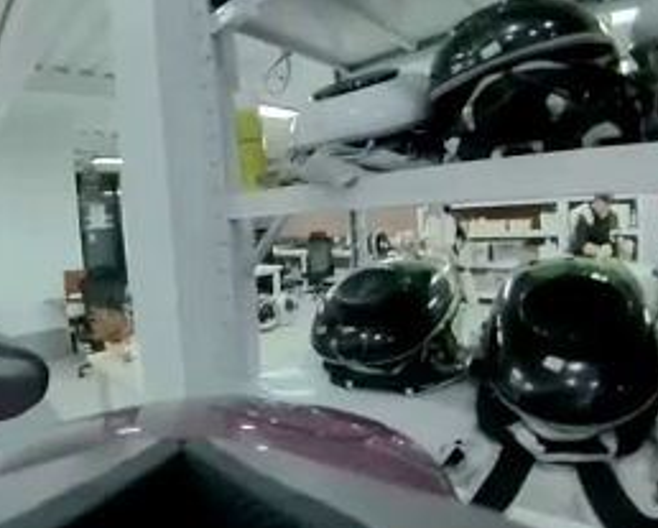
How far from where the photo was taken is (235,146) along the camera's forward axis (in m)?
0.80

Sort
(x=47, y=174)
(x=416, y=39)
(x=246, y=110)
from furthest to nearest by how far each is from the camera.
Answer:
(x=47, y=174) → (x=416, y=39) → (x=246, y=110)

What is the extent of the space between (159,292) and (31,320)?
354.2 centimetres

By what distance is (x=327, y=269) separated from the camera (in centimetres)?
633.0

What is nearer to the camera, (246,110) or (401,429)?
(401,429)

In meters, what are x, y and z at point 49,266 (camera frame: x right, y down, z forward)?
(-2.879, 0.058, 3.307)

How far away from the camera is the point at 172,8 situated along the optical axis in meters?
0.72

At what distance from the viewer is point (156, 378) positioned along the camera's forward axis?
859 mm

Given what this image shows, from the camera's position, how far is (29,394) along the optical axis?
0.12 m

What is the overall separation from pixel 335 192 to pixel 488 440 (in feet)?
1.54

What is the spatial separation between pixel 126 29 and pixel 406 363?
39.48 inches

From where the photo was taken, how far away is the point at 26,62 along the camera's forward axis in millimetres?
1775

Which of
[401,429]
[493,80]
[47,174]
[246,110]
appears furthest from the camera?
[47,174]

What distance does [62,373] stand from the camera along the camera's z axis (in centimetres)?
298.1

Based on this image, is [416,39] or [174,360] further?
[416,39]

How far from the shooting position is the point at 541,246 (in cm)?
459.9

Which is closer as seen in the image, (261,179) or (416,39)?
(261,179)

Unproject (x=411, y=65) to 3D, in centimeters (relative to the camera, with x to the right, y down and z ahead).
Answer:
(27.0, -57.4, 110.7)

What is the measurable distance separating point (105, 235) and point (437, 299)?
4249 millimetres

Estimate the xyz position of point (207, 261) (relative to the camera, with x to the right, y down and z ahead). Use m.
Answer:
(-0.262, -0.004, 0.818)

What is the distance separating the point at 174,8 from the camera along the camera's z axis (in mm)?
721

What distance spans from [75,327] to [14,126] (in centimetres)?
229.8

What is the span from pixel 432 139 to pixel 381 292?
0.35 metres
